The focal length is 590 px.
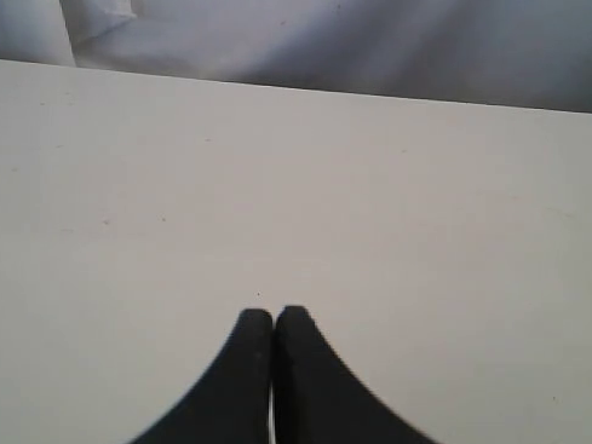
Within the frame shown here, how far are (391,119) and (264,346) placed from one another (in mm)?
564

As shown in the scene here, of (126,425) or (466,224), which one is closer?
(126,425)

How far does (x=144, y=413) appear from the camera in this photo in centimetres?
31.0

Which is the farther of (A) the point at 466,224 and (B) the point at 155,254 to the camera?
(A) the point at 466,224

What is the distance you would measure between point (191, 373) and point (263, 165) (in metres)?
0.244

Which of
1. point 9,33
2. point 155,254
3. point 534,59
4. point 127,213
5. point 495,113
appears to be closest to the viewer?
point 155,254

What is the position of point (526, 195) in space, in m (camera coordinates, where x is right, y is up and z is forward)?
(0.198, 0.023, 0.526)

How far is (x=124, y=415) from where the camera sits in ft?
1.009

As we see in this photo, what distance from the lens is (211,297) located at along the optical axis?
15.22 inches

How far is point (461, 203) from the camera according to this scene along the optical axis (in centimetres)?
50.6

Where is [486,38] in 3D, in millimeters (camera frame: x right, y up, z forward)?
(261, 253, 834)

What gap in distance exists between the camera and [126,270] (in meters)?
0.401

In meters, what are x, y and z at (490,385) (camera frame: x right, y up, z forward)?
(0.110, -0.093, 0.347)

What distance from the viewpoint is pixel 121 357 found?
0.339 meters

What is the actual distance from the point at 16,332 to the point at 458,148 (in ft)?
1.400

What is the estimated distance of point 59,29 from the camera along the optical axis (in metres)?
0.797

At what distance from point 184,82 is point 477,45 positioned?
421 mm

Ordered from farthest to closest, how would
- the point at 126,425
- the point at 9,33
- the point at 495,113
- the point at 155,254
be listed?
the point at 9,33, the point at 495,113, the point at 155,254, the point at 126,425

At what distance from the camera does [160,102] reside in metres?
0.632

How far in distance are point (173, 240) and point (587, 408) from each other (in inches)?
11.06

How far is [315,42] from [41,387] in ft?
2.063

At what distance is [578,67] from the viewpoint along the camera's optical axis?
84.3 centimetres

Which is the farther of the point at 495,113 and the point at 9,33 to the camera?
the point at 9,33
